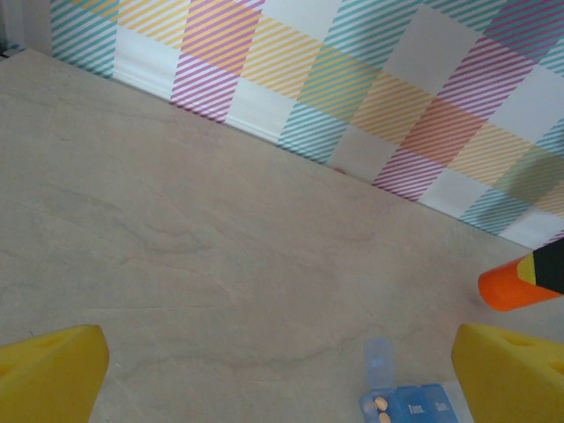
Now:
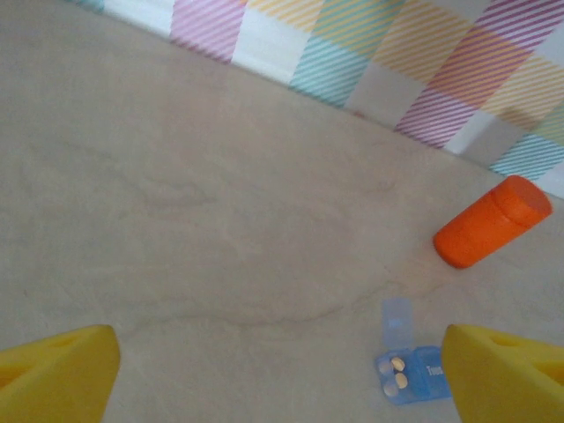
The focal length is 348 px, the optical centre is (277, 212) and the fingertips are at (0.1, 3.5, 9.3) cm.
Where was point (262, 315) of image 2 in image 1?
[253, 356]
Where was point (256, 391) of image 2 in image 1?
out of view
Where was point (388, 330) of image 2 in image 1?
[370, 369]
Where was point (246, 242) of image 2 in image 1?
[238, 287]
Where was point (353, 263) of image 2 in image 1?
[338, 307]
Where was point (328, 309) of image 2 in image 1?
[315, 350]
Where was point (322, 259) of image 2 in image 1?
[308, 303]
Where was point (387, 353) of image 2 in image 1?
[370, 392]
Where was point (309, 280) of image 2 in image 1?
[297, 323]
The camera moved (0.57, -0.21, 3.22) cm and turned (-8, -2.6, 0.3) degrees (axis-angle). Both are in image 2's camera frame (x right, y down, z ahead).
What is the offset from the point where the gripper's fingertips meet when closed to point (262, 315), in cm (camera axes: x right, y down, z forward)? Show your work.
In image 1: (253, 356)
Lens distortion: small
With the camera's turn undone = (253, 356) rotated by (8, 2.6, -0.3) degrees = (270, 302)
Disparity in y = 302 − 315 = -13 px
Pixels from centre = 302 − 212 = 90 px
Depth = (focal length × move down − pixels from centre × move ahead) / disparity = (348 × (-0.21) − 90 × 3.22) / (-13) = (-73.08 − 289.8) / (-13) = -362.88 / (-13) = 27.9 cm
Right of the camera = (x − centre x) × depth / focal length = (262 − 277) × 27.9 / 348 = -1.2 cm
Down from the camera = (y − centre y) × depth / focal length = (315 − 212) × 27.9 / 348 = 8.3 cm
From the fingertips = (right, down, depth) − fingertips = (-1.2, 8.3, 27.9) − (0.1, 3.5, 9.3) = (-1.3, 4.8, 18.6) cm
If I closed now, would that point be between the fingertips? no
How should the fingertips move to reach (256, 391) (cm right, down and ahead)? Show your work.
In image 1: out of view, so can't triangulate
Depth by eye ≈ 24.7 cm
Right of the camera ≈ -1.4 cm
Down from the camera ≈ 12.9 cm
From the fingertips = (right, down, depth) − fingertips = (-1.4, 12.9, 24.7) − (0.1, 3.5, 9.3) = (-1.5, 9.4, 15.4) cm
If I closed now, would that point be between the fingertips? no
